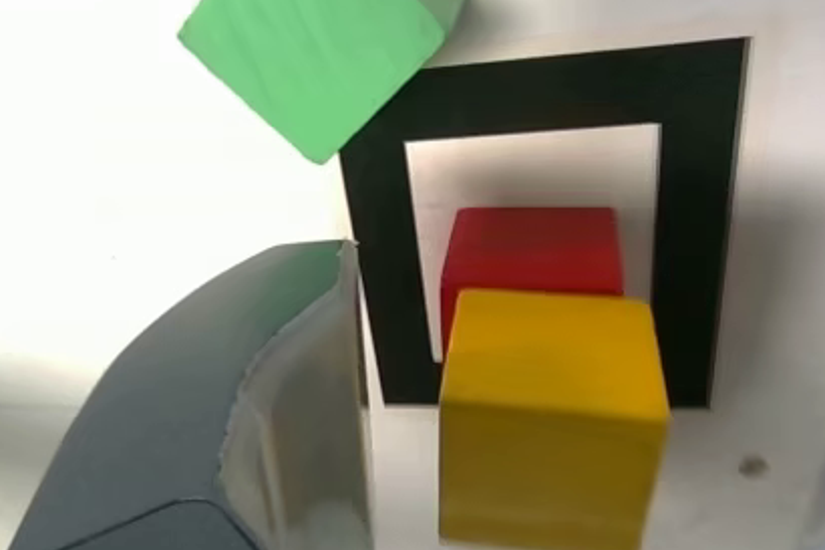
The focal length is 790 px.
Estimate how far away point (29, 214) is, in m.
0.242
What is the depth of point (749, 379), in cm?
21.9
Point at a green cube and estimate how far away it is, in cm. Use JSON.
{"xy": [333, 7], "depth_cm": 14.6}
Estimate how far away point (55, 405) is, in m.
0.290
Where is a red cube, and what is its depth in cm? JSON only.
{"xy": [520, 248], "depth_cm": 18.5}
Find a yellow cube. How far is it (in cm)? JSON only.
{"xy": [556, 409], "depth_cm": 14.1}
